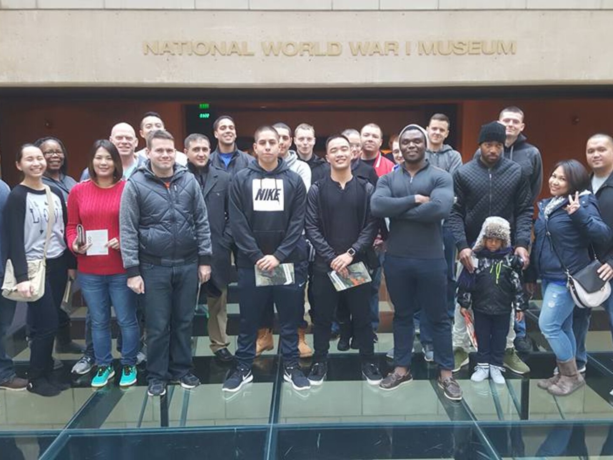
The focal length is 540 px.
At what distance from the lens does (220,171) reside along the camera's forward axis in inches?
193

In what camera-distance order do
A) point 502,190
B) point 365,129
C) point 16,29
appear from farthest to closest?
point 16,29, point 365,129, point 502,190

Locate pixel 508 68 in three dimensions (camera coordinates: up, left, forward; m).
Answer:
(2.53, -3.17, 8.53)

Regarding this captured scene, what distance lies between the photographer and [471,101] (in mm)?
12487

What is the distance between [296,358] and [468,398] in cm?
143

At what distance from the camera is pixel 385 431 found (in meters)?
3.82

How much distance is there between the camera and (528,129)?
12.8m

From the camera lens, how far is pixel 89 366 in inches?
193

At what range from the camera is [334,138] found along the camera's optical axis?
4.49 m

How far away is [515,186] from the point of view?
444 centimetres

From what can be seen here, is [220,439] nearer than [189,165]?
Yes

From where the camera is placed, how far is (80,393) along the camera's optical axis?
4.45m

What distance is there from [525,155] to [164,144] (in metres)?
3.12

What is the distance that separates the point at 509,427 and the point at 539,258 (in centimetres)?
137

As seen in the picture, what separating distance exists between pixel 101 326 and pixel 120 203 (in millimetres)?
1063

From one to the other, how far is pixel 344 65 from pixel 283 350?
5.38m

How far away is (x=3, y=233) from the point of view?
4149 millimetres

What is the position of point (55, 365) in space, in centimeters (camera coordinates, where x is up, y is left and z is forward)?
(-124, 230, 500)

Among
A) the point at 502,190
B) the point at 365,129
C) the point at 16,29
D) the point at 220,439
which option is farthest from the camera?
the point at 16,29

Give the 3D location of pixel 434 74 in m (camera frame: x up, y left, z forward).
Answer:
(2.44, -2.02, 8.55)

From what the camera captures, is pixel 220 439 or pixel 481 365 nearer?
pixel 220 439

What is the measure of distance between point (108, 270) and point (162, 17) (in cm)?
537

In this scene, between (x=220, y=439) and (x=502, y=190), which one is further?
(x=502, y=190)
